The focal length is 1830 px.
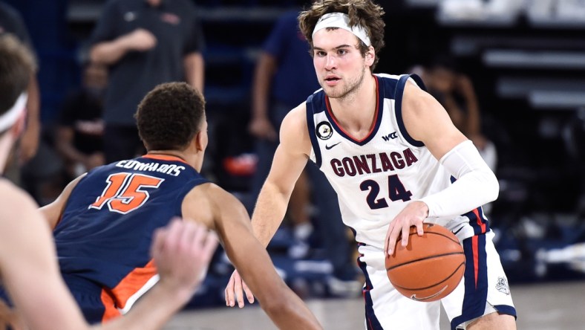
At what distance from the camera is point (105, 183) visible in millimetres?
6477

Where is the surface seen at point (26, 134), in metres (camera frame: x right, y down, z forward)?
(-1.84, -0.21, 12.69)

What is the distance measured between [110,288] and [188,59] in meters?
7.43

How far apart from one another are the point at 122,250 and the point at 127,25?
7122 millimetres

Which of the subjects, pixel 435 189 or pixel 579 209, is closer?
pixel 435 189

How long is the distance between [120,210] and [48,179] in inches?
446

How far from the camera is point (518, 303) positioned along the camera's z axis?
1376 cm

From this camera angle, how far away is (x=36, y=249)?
4.25m

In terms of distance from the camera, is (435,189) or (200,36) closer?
(435,189)

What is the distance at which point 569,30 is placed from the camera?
73.9 feet

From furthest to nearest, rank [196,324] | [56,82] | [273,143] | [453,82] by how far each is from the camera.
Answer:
[56,82] → [453,82] → [273,143] → [196,324]

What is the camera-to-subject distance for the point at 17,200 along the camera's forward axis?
13.9 feet

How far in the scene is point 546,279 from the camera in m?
15.6

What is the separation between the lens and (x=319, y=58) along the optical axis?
7855 millimetres

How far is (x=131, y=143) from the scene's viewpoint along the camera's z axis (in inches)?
505

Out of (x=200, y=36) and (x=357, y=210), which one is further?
(x=200, y=36)

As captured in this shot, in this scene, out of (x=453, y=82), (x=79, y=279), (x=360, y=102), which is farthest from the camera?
(x=453, y=82)

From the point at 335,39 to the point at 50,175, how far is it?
9.71 meters

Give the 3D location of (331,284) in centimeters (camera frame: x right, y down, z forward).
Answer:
(31, 94, 1446)

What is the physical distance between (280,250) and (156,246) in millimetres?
12903

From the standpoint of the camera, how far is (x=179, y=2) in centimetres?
1329

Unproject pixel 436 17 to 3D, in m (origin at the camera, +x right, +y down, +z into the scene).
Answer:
(1.69, -1.73, 21.50)

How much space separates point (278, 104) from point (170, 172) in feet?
26.8
